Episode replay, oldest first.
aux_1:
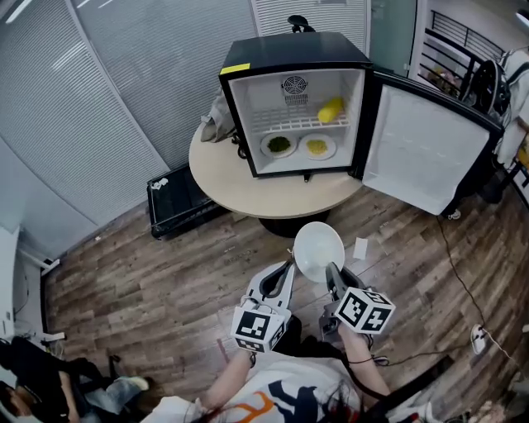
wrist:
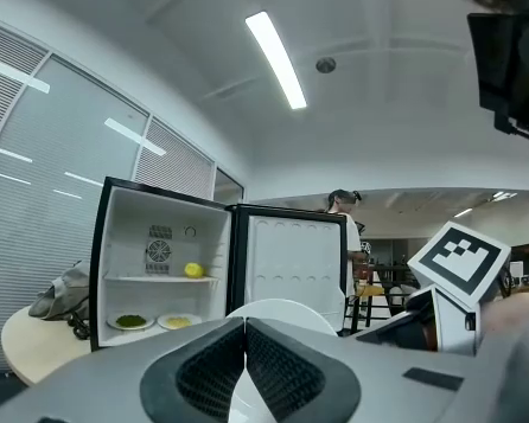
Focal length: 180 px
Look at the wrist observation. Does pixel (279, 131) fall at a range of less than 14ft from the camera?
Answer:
yes
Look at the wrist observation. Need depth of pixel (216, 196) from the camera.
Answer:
9.1ft
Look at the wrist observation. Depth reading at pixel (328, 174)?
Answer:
9.0ft
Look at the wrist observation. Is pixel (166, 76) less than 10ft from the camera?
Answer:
yes
